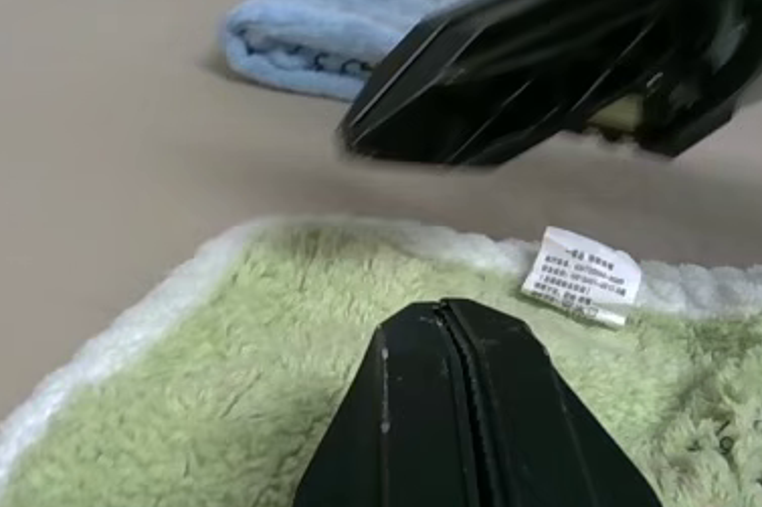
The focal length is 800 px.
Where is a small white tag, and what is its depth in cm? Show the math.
Location: (583, 277)
Endpoints: (539, 258), (636, 298)
Size in pixels = sqrt((636 - 539)^2 + (298 - 258)^2) = 105 px
Real size ≈ 2.3 cm
Distance from the camera = focal length * real size / size in pixels = 800 * 2.3 / 105 = 17.5 cm
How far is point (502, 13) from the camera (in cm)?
16.3
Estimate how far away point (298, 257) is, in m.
0.173
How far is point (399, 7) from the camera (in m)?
0.434
